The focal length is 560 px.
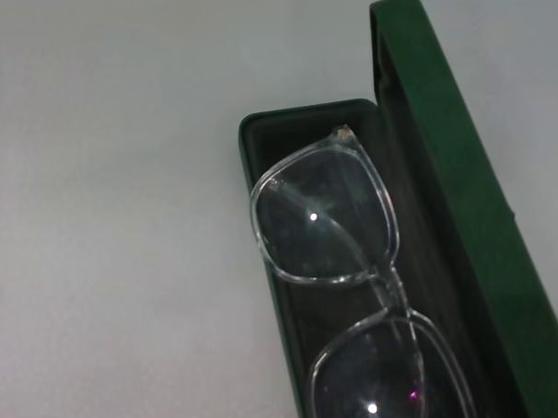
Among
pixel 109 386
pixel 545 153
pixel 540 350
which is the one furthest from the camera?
pixel 545 153

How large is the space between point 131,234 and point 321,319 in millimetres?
90

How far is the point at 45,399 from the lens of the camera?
21.1 cm

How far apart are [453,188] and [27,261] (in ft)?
0.56

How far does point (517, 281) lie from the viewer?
0.16 metres

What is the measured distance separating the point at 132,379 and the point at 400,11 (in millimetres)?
169

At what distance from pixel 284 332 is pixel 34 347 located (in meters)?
0.10

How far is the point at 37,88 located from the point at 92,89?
0.99 inches

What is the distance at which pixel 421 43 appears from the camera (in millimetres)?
191

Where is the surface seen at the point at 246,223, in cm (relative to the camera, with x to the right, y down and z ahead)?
(-1.5, 0.6, 24.9)

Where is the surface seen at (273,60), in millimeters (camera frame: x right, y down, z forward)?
(-3, -77, 289)

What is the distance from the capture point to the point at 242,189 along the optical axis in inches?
10.08

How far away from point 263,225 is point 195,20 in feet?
0.42

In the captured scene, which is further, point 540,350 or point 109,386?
point 109,386

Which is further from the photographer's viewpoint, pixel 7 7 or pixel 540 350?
pixel 7 7

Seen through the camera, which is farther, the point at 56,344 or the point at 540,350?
the point at 56,344

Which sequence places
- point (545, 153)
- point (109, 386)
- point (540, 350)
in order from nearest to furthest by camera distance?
point (540, 350)
point (109, 386)
point (545, 153)

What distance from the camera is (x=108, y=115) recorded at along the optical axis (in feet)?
0.87

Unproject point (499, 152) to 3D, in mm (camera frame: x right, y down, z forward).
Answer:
(110, -28, 278)

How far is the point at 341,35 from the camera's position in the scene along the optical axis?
300mm

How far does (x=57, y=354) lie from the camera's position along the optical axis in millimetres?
218

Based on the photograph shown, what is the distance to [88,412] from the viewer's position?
0.691 feet

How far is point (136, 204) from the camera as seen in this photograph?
0.25 meters
